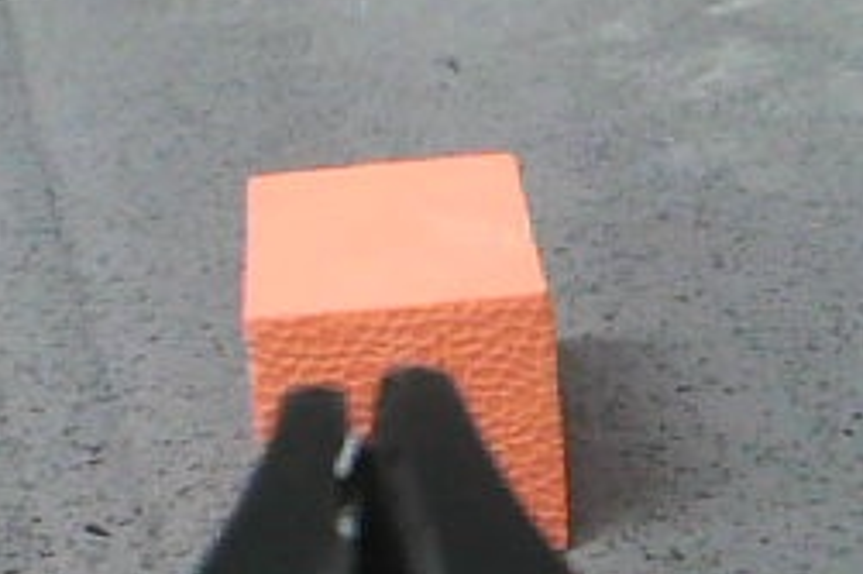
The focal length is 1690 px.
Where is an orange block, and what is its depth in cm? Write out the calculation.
Pixel: (383, 269)
Endpoints: (252, 371), (554, 347)
Size in pixels = sqrt((554 - 252)^2 + (371 - 347)^2) = 303 px
Real size: about 5.7 cm
Distance = focal length * real size / size in pixels = 1690 * 5.7 / 303 = 31.8 cm
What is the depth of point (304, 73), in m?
0.593
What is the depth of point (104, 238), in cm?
48.7
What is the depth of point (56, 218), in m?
0.502
